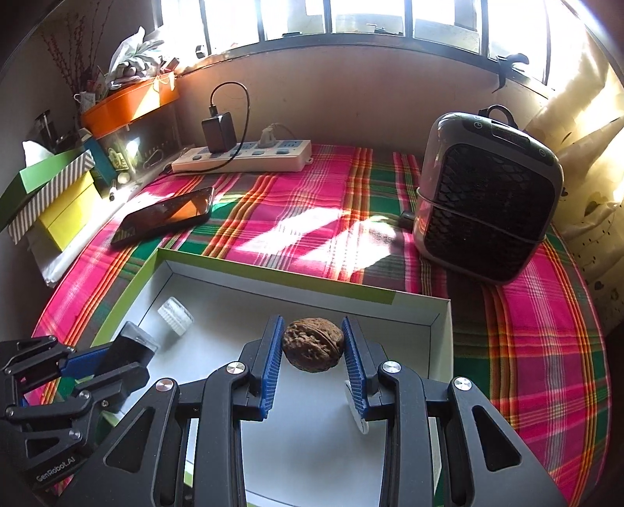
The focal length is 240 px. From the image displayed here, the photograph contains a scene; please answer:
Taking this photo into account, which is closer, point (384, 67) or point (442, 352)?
point (442, 352)

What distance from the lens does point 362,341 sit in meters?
0.096

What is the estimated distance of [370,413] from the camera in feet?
0.215

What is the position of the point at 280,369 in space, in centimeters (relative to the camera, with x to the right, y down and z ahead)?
(-2.0, 7.2, 14.8)

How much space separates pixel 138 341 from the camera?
0.374 ft

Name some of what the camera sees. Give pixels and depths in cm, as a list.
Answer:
- box (440, 323): 13.8 cm
- walnut (313, 344): 10.2 cm

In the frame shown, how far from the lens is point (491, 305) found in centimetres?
16.4

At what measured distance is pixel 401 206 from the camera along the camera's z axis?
0.264m

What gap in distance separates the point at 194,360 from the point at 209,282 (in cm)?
7.3

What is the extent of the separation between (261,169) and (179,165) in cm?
17.1

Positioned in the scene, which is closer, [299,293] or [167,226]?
[299,293]

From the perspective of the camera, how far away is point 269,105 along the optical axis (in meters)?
0.409

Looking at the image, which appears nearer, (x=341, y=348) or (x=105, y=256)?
(x=341, y=348)

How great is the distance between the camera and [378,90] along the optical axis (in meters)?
0.327

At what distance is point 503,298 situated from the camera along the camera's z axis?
0.548 feet

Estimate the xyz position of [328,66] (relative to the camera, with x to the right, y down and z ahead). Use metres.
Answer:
(0.032, -0.347, 0.322)

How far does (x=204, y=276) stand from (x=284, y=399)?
4.85 inches

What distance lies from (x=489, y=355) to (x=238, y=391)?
177 mm
